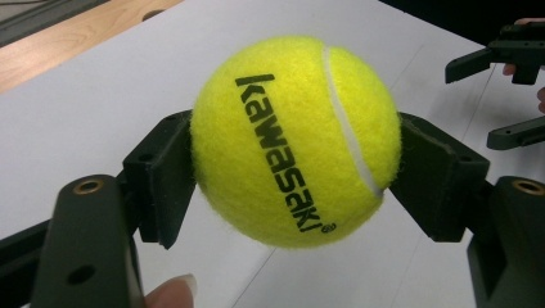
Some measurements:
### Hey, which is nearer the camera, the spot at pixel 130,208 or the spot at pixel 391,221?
The closer one is the spot at pixel 130,208.

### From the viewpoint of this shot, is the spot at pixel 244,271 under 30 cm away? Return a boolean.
True

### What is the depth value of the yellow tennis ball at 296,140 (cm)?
Roughly 7.6 cm from the viewpoint.

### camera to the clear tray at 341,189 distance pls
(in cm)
The camera can't see the clear tray from here.

